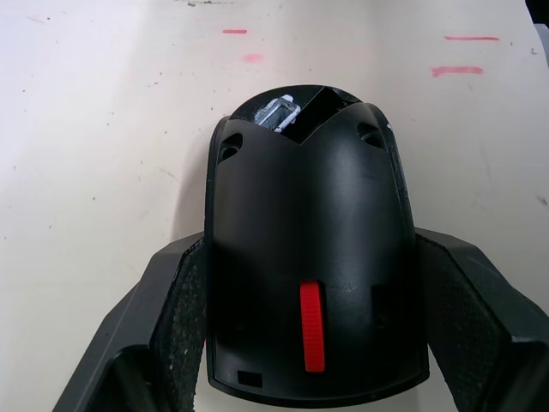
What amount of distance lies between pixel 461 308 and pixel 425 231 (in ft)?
0.097

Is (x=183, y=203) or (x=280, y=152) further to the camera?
(x=183, y=203)

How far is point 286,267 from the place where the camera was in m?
0.081

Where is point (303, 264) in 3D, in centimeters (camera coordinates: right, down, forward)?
(0.7, 1.4, 8.1)

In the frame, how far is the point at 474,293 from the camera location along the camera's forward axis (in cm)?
6.1

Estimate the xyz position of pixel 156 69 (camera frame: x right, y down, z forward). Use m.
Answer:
(-0.053, -0.062, 0.150)

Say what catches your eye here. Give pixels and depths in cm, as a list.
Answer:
- red wheel (314, 325): 7.4 cm

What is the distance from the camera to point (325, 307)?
7.8 cm

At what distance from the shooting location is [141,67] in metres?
0.151

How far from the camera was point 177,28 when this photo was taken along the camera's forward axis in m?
0.161

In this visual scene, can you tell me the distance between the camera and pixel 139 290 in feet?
0.210

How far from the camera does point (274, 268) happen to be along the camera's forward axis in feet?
0.269

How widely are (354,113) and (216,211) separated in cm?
5.0

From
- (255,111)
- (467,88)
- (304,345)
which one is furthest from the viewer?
(467,88)

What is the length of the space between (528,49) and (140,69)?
0.167 meters

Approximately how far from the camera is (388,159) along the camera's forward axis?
3.75 inches

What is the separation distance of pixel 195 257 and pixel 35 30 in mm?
168

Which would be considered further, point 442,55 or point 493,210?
point 442,55
